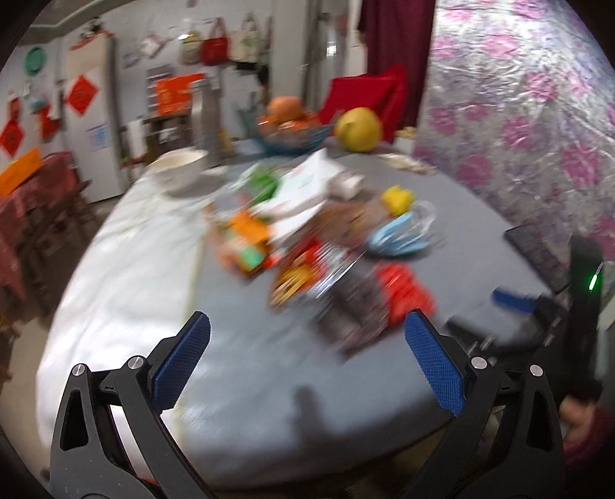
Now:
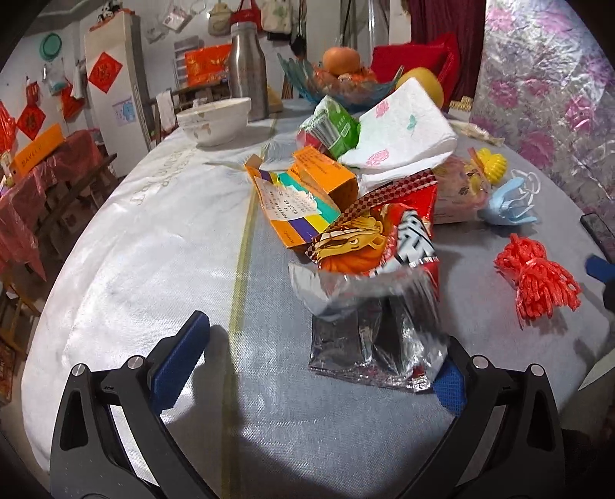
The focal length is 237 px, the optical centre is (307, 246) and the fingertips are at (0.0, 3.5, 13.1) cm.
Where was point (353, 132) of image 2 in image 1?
[271, 190]
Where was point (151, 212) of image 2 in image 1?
[132, 251]
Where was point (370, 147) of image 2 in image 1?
[278, 205]
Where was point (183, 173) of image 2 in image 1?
[155, 219]
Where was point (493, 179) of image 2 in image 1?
[400, 211]
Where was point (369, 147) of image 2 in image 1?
[277, 204]
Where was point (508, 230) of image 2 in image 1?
[401, 258]
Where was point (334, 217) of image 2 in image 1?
[255, 258]
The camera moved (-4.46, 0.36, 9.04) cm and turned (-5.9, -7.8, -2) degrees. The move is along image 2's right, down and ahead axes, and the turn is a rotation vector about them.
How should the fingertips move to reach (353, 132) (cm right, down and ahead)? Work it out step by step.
In image 1: (271, 190)
Lens distortion: too large to triangulate
Depth by eye ≈ 19.0 cm
Right of the camera ≈ 4.1 cm
Down from the camera ≈ -10.1 cm
Offset = (right, down, depth) − fingertips = (4.1, -10.1, 19.0) − (0.0, 3.5, 13.1) = (4.1, -13.6, 5.9) cm
Between the fingers? no
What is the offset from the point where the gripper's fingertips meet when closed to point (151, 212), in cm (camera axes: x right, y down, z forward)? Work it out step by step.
In image 1: (132, 251)
Lens distortion: too large to triangulate
Depth by eye ≈ 18.9 cm
Right of the camera ≈ -14.9 cm
Down from the camera ≈ -3.3 cm
Offset = (right, down, depth) − fingertips = (-14.9, -3.3, 18.9) − (0.0, 3.5, 13.1) = (-14.9, -6.8, 5.8) cm
Between the fingers? no
